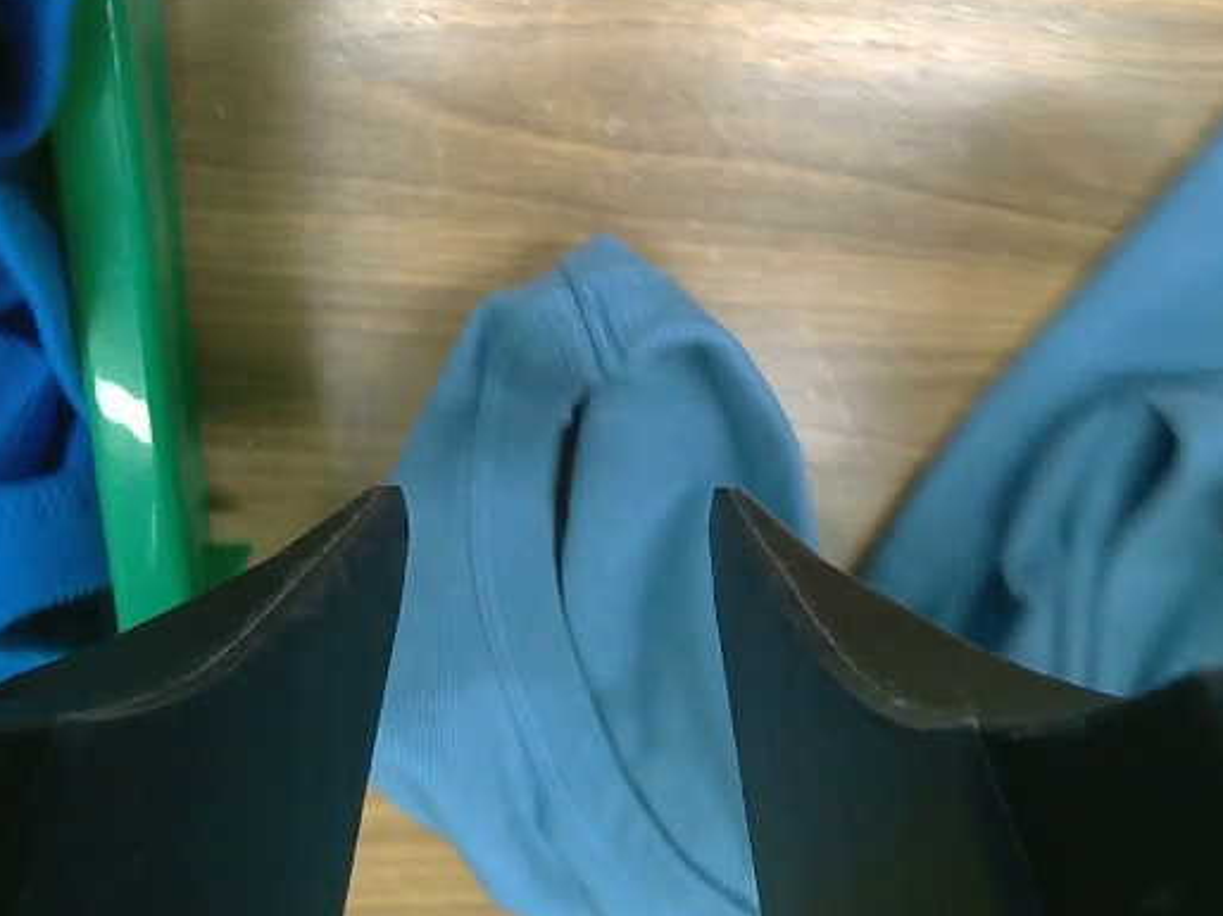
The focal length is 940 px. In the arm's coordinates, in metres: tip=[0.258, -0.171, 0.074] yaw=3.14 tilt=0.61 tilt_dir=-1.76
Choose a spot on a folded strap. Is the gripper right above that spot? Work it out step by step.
Folded strap: at (615, 505)
Spot straight below the gripper: (539, 433)
Offset right in the image ≈ 0.015 m
Offset up in the image ≈ -0.016 m
Image right, in the arm's axes = (cos(yaw), sin(yaw)) = (cos(3.14), sin(3.14)) = (-1.000, 0.002)
Image up, in the arm's axes = (-sin(yaw), cos(yaw)) = (-0.002, -1.000)
Move = offset right × image right + offset up × image up = 0.015 × (-1.000, 0.002) + (-0.016) × (-0.002, -1.000) = (-0.015, 0.016) m
New position = tip + move = (0.258, -0.171) + (-0.015, 0.016) = (0.243, -0.155) m
Distance to move = √((-0.015)² + 0.016²) = 0.022 m
Lined up (within 0.02 m)? 0.022 ≥ 0.02, so no
